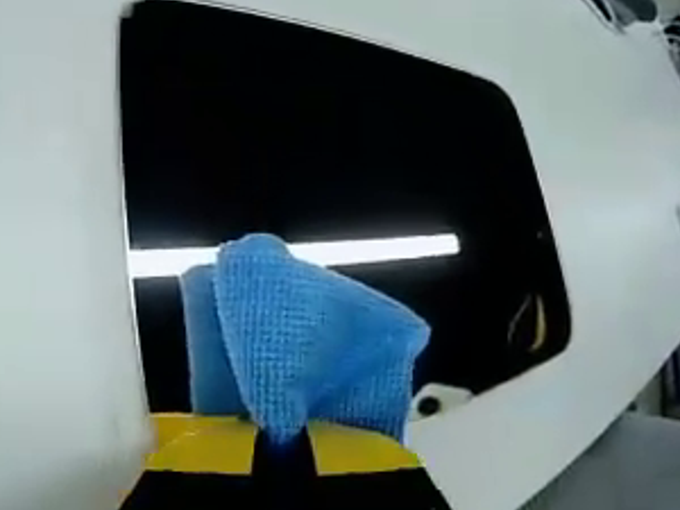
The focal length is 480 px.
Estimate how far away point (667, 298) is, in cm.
37.1
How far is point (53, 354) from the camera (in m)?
0.119
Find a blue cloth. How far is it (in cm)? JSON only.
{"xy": [295, 343], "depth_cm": 11.9}
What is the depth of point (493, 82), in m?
0.263
